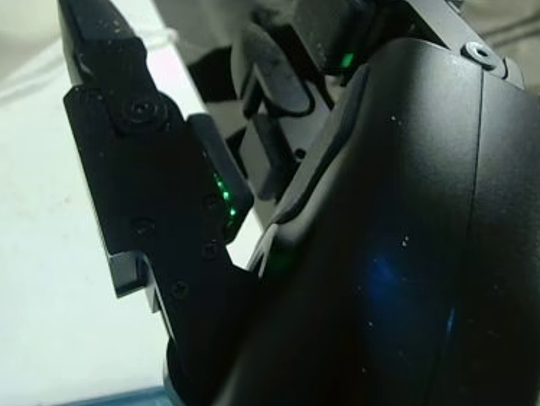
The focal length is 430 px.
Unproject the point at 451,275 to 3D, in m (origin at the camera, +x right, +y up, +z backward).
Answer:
(0.025, -0.010, -0.062)

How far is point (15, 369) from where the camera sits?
25.8 cm

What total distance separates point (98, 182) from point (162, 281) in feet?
0.068

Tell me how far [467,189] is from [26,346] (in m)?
0.281

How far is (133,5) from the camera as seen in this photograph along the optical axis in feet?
1.688

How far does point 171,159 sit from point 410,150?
0.136ft

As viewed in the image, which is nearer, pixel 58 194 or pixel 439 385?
pixel 439 385

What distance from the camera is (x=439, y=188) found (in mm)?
66

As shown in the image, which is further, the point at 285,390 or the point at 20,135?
the point at 20,135

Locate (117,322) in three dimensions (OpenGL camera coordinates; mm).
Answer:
(-115, -89, -338)

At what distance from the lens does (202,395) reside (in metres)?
0.067

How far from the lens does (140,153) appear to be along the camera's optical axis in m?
0.078

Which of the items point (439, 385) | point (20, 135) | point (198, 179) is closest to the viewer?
point (439, 385)

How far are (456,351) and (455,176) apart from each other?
0.97 inches

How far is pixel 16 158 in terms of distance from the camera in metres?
0.299

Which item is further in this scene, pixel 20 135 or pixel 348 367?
pixel 20 135

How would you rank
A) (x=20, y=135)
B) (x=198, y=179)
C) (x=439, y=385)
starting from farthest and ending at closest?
(x=20, y=135)
(x=198, y=179)
(x=439, y=385)

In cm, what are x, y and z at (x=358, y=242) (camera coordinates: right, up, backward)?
(1.2, -0.5, -6.3)

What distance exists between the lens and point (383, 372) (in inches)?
2.28

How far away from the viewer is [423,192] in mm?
66

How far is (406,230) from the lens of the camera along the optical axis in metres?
0.063
